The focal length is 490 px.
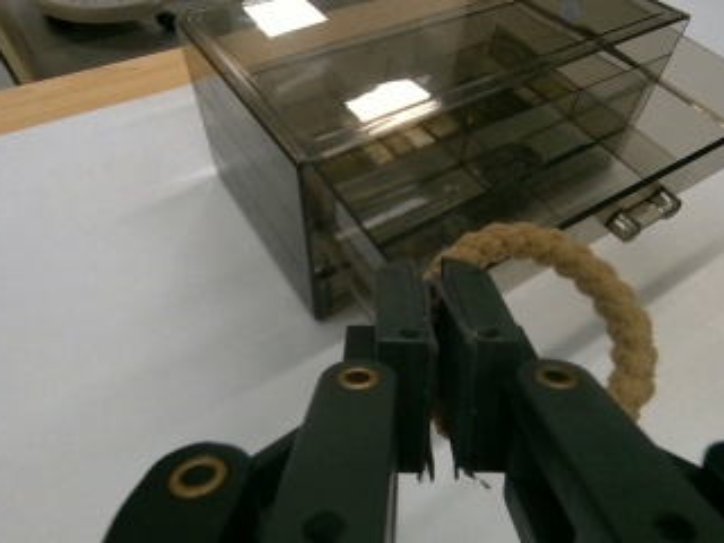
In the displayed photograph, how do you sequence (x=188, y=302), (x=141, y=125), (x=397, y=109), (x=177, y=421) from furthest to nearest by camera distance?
(x=141, y=125) > (x=188, y=302) > (x=177, y=421) > (x=397, y=109)

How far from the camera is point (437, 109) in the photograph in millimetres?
197

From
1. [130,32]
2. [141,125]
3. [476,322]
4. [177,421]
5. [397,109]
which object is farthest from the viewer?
[130,32]

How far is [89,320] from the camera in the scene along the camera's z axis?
0.255m

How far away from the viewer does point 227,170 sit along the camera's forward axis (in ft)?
0.934

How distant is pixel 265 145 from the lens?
19.5 cm

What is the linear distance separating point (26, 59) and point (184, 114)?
149.2cm

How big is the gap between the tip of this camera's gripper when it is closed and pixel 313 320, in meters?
0.151

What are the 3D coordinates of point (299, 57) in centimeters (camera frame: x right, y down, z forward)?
(-2.8, -9.6, 22.0)

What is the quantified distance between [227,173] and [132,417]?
140 mm

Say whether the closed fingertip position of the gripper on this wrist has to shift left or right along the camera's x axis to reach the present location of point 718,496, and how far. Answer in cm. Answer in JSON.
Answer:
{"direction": "right", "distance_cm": 2.8}

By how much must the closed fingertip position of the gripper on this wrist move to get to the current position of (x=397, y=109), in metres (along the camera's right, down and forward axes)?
(0.001, -0.072, 0.084)

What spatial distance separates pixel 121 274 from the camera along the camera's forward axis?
273mm

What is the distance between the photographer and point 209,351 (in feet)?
0.805

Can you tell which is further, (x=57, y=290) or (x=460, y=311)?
(x=57, y=290)

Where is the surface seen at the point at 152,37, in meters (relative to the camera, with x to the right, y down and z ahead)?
(-0.714, -0.801, 1.692)

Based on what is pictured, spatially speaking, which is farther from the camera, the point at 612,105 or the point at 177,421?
the point at 612,105

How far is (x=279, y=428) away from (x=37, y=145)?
26.5 cm

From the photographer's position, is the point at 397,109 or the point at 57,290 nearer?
the point at 397,109

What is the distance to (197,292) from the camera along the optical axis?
26.6cm

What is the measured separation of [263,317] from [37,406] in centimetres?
10.8

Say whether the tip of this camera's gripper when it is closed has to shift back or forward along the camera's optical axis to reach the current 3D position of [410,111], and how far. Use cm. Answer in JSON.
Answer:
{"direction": "forward", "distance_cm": 8.2}

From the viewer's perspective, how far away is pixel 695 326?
0.847 feet

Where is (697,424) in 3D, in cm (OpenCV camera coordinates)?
(15.9, 7.2, 22.6)

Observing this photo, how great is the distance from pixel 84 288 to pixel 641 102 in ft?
1.098

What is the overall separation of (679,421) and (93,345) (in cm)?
28.7

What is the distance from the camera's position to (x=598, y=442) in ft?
0.190
